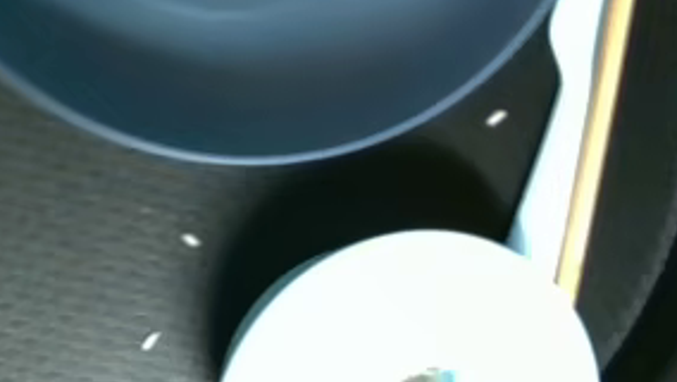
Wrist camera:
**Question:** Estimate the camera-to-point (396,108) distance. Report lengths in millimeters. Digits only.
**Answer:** 221

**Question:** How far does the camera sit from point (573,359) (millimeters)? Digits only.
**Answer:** 248

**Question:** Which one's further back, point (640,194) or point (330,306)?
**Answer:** point (640,194)

